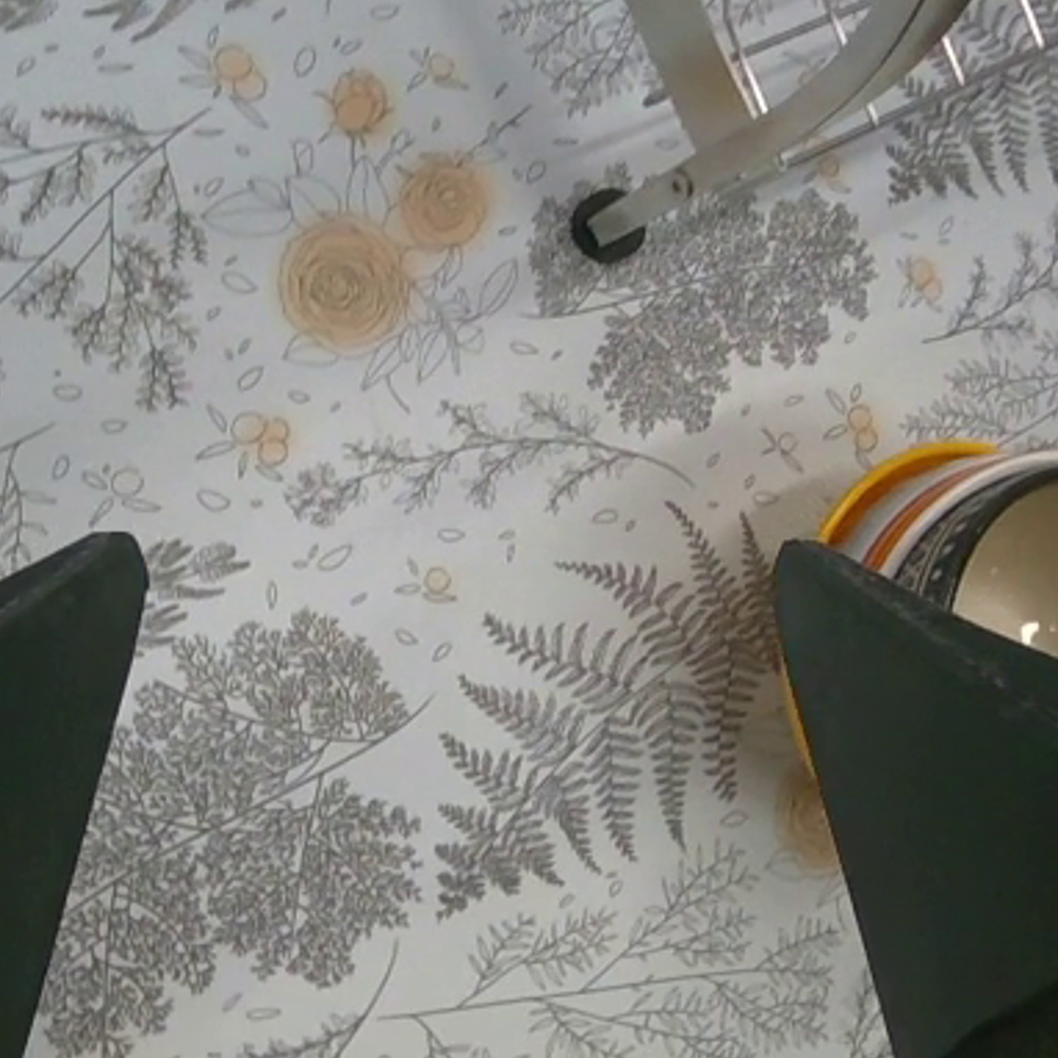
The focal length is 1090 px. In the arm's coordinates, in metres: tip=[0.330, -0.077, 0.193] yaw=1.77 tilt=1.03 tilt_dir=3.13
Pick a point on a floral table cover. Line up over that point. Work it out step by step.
Floral table cover: at (103, 142)
Spot straight below the gripper: (262, 561)
Error right in the picture ≈ -0.050 m
Error up in the picture ≈ 0.117 m
Picture right, in the arm's axes = (cos(yaw), sin(yaw)) = (cos(1.77), sin(1.77)) = (-0.198, 0.980)
Picture up, in the arm's axes = (-sin(yaw), cos(yaw)) = (-0.980, -0.198)
Move = error right * picture right + error up * picture up = -0.050 * (-0.198, 0.980) + 0.117 * (-0.980, -0.198) = (-0.105, -0.072) m
Target = tip + move = (0.330, -0.077) + (-0.105, -0.072) = (0.225, -0.149) m
Distance to move = sqrt((-0.105)^2 + (-0.072)^2) = 0.127 m
Lined up already (within 0.02 m)? 0.127 >= 0.02, so no
